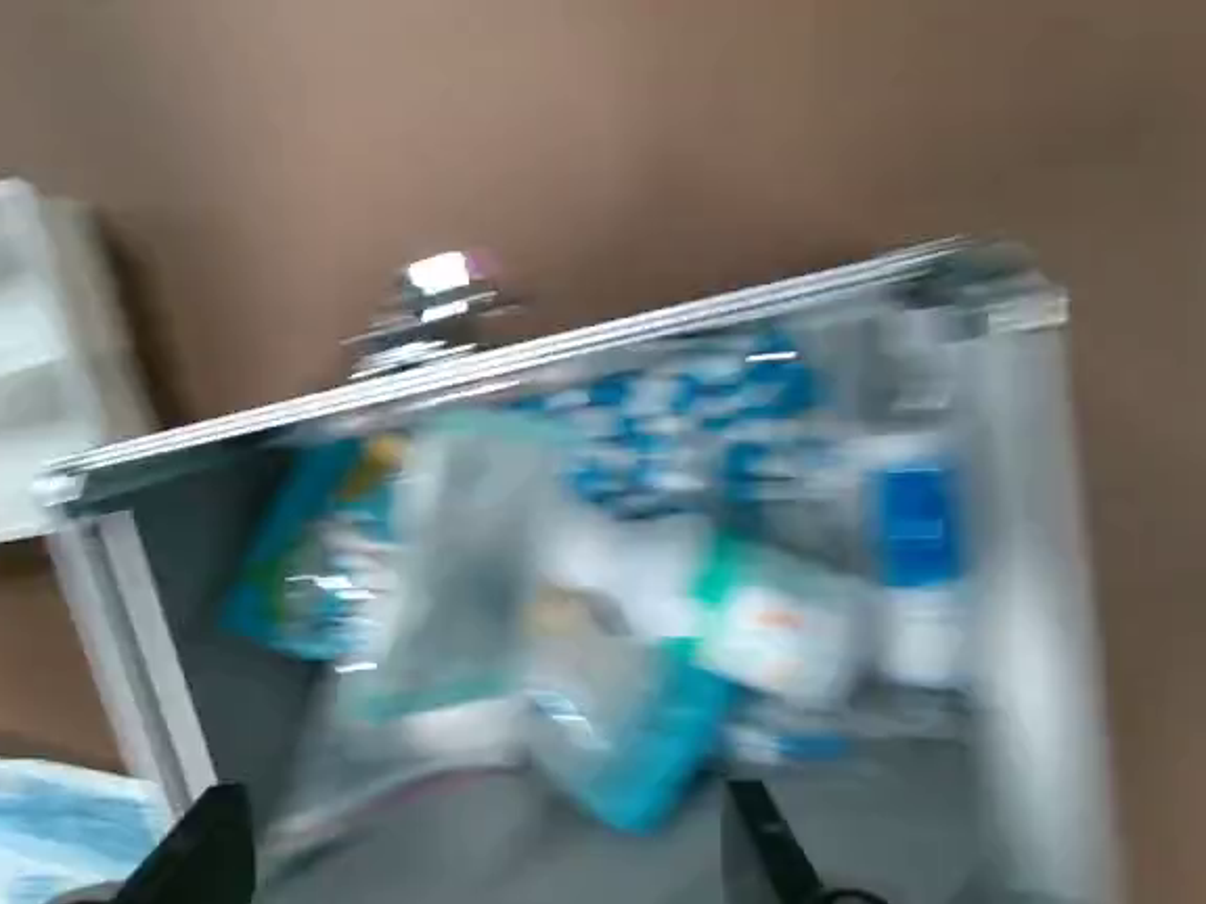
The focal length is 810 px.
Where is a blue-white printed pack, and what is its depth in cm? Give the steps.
Pixel: (673, 430)
Endpoints: (564, 474), (815, 385)
Size in pixels = √((815 − 564)² + (474 − 385)²) = 266 px
True size ≈ 8.6 cm
Distance from the camera = focal length × true size / size in pixels = 810 × 8.6 / 266 = 26.2 cm
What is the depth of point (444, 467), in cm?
29.0
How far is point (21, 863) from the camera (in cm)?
46.7
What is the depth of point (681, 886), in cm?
22.8
